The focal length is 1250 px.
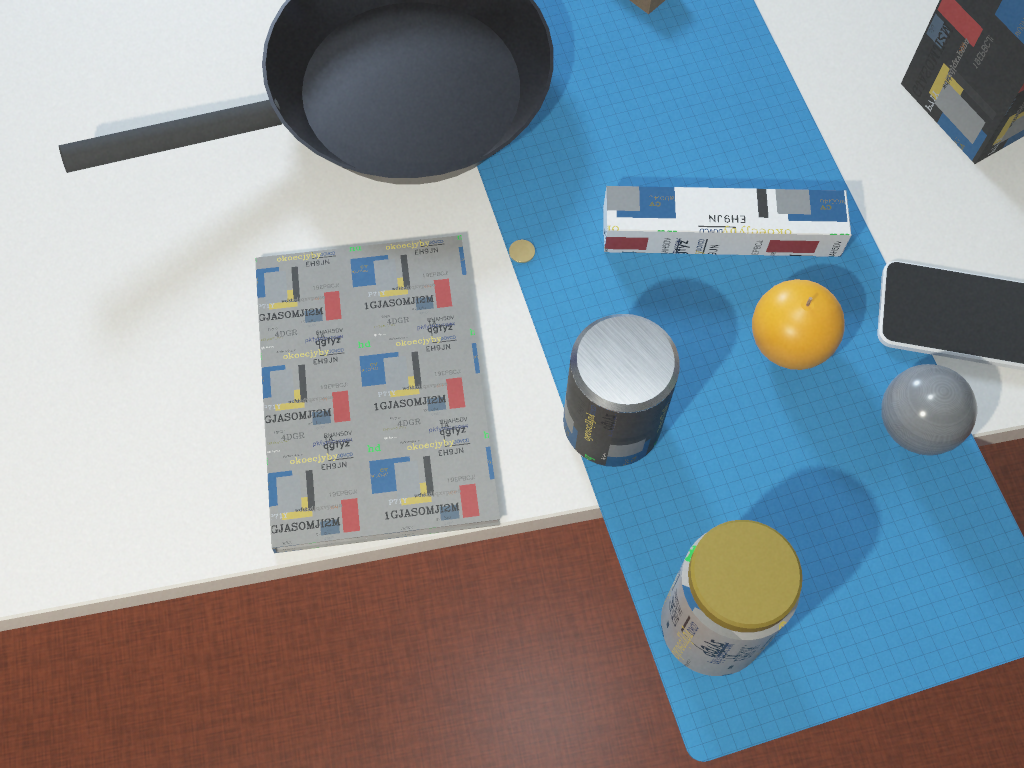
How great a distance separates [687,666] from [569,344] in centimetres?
26.2

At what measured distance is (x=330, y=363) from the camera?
0.945 metres

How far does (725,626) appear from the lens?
75.1 centimetres

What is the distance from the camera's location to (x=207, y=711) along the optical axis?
1.448m

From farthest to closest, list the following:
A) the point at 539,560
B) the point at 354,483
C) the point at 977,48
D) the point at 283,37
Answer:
1. the point at 539,560
2. the point at 283,37
3. the point at 977,48
4. the point at 354,483

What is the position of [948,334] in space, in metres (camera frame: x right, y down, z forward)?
(0.338, -0.038, 0.966)

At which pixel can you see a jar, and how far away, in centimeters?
(731, 597), 74.9 centimeters

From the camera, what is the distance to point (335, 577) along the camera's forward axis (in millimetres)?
1516

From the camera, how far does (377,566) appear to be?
4.996ft

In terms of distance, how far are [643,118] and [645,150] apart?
0.033m

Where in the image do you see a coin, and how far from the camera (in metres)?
(522, 251), 0.999 metres

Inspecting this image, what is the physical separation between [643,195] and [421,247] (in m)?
0.180

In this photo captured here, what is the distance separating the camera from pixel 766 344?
3.042 feet

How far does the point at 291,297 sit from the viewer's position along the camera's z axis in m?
0.968

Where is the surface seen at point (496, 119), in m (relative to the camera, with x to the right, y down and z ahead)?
(-0.013, -0.223, 1.050)

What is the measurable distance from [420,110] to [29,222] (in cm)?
33.2

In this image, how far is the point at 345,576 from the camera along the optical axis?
1517 millimetres

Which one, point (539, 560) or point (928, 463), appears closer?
point (928, 463)
